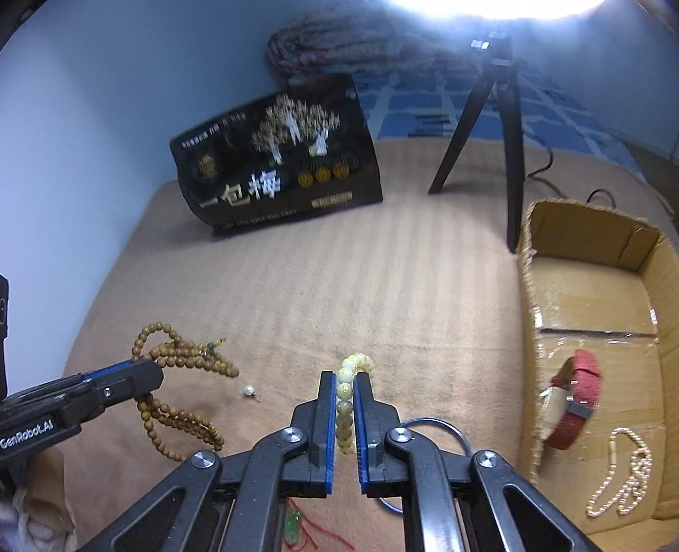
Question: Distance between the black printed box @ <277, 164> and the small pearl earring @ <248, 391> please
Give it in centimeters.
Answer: Around 23.4 cm.

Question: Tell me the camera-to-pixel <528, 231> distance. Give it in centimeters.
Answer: It's roughly 17.0 cm from the lens.

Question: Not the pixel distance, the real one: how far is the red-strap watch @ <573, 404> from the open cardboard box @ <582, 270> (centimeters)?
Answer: Around 15.8 cm, point to point.

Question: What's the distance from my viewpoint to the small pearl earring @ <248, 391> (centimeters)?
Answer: Approximately 21.6 cm.

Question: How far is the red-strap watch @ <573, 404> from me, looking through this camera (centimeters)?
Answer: 9.9 cm or so.

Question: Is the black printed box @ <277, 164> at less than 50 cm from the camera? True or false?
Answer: True.

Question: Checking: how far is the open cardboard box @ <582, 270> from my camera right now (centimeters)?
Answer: The open cardboard box @ <582, 270> sits about 19.3 cm away.

